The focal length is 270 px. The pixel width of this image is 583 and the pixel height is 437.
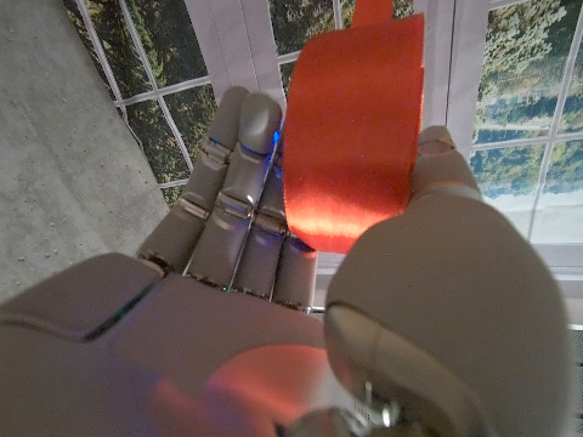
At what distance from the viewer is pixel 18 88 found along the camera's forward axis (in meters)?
0.529

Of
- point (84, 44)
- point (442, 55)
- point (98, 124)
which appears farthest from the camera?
point (98, 124)

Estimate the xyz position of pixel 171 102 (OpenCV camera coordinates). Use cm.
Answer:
(-26.6, -23.7, 60.5)

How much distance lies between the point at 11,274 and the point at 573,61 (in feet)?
3.271

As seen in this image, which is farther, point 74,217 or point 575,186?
point 74,217

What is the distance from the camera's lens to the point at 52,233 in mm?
563

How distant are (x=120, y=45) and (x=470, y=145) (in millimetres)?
722

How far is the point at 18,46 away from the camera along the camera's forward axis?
0.534m

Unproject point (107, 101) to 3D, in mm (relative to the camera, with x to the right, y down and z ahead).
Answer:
(-477, -280, 706)

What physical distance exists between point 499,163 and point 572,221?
17.9 centimetres

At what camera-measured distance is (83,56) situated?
652mm

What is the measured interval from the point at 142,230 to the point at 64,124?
0.966 ft

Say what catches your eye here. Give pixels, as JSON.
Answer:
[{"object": "ribbon", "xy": [356, 123]}]

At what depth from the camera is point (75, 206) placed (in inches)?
24.04

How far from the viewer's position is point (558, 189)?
1.642 ft

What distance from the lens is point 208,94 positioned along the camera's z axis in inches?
22.94

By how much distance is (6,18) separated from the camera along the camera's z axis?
0.519m

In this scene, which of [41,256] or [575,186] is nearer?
[575,186]
